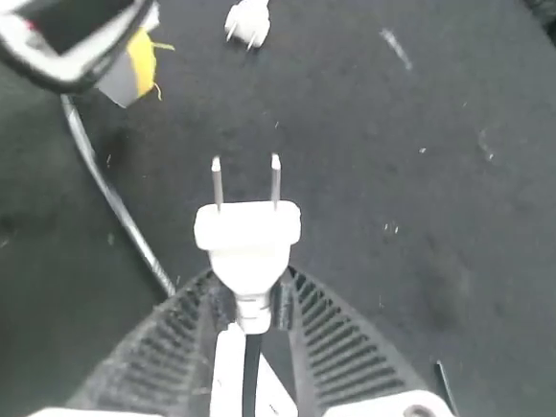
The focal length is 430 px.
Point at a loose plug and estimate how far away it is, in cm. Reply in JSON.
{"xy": [246, 20], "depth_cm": 25.2}
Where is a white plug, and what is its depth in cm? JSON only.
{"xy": [246, 236], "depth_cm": 10.7}
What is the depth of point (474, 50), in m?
0.34
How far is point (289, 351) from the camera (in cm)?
20.5
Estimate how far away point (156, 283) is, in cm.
19.6
